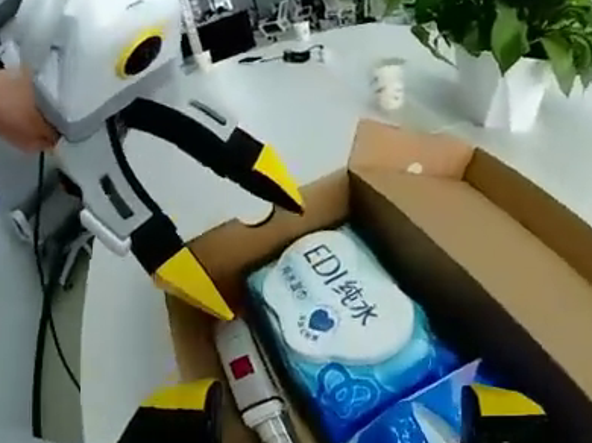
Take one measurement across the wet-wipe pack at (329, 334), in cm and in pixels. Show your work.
True size ≈ 7.9 cm
Edge pixels: (284, 364), (398, 290)
Size in pixels = √((398 - 284)² + (364 - 290)²) = 136 px
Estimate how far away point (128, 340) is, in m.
0.254
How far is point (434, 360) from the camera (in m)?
0.163
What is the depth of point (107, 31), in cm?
8.2
